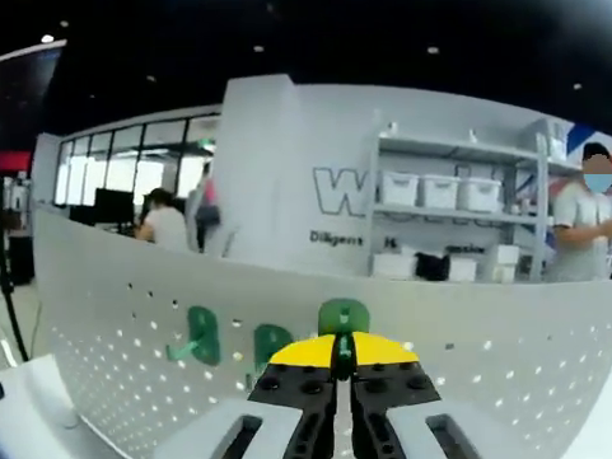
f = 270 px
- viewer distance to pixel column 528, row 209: 1.69 m
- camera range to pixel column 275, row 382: 0.07 m
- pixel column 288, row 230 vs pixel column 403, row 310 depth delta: 2.66 m
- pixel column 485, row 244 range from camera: 2.25 m
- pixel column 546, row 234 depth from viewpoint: 1.69 m
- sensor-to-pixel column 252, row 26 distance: 1.88 m
